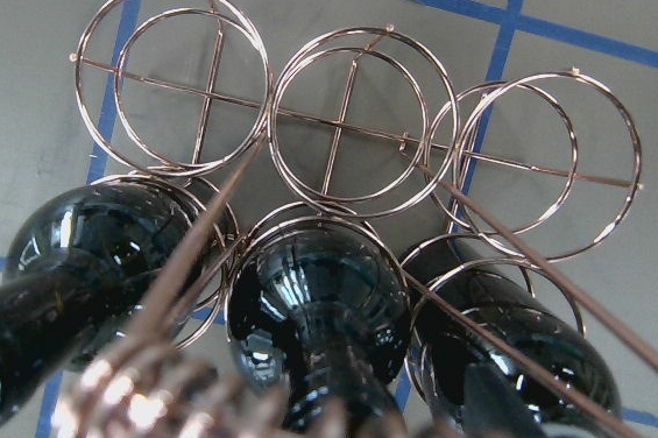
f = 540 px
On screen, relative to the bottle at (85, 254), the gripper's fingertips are lower.
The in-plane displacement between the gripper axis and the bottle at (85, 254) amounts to 0.081 m to the left and 0.037 m up.
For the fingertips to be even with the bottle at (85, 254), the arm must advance 0.017 m.
